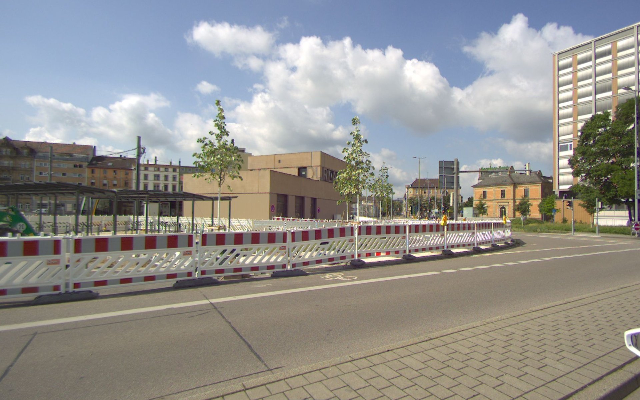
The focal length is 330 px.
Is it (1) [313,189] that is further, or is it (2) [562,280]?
(1) [313,189]

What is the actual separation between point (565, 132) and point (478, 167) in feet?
202

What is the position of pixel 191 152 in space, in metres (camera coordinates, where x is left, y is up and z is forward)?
(5.28, 1.95, 13.23)

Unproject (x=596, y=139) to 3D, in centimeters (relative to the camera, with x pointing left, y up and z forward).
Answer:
(-3752, 821, 4487)

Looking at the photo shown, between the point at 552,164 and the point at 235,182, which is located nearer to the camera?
the point at 235,182

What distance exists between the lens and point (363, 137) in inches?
620

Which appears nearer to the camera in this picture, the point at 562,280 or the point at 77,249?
the point at 77,249

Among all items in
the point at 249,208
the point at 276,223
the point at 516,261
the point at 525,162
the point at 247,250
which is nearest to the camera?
the point at 516,261

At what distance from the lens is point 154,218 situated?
2479 cm

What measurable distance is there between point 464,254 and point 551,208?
186ft

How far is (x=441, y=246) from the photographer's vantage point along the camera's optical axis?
11.8 metres

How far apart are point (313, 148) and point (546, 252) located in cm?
2466

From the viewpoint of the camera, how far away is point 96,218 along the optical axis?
907 inches

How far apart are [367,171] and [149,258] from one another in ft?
32.1

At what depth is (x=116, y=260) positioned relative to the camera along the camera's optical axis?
10.3m

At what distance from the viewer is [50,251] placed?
563cm

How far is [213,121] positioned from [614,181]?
51084 mm

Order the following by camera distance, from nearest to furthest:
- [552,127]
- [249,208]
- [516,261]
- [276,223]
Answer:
1. [516,261]
2. [276,223]
3. [249,208]
4. [552,127]

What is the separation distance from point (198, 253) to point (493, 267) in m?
8.27

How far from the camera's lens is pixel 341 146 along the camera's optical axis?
15.9m

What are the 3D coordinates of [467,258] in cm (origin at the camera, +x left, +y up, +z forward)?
(-467, -172, 1054)

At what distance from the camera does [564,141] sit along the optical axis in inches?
2901

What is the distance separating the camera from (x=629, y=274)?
7.47m
